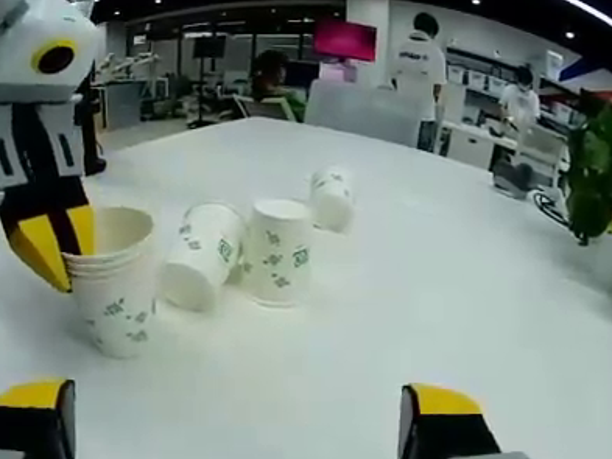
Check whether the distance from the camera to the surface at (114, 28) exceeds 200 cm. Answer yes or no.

yes

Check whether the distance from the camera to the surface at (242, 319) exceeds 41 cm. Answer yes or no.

no

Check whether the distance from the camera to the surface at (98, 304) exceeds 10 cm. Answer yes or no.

yes

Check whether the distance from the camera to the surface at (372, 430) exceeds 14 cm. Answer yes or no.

yes

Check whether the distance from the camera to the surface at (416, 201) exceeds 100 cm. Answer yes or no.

no

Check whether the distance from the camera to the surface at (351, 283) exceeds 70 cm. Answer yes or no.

no

